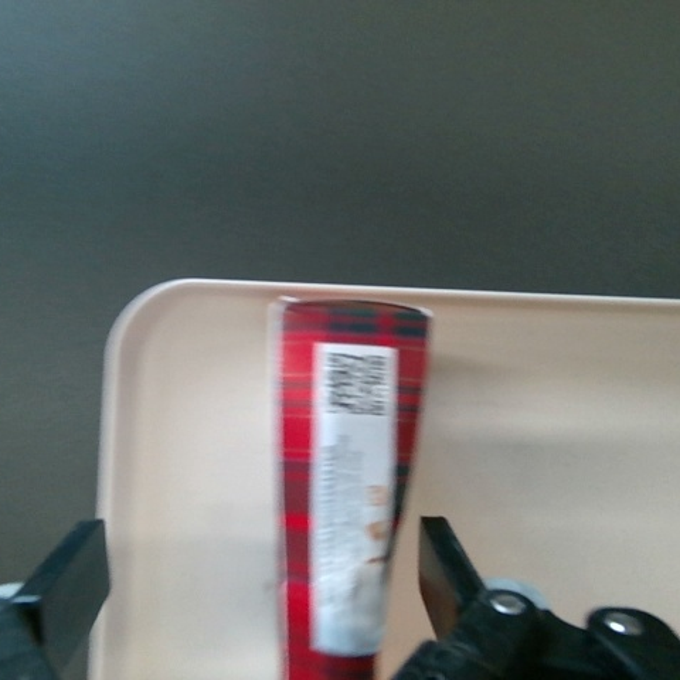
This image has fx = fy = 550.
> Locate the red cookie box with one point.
(346, 482)
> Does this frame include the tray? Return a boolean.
true
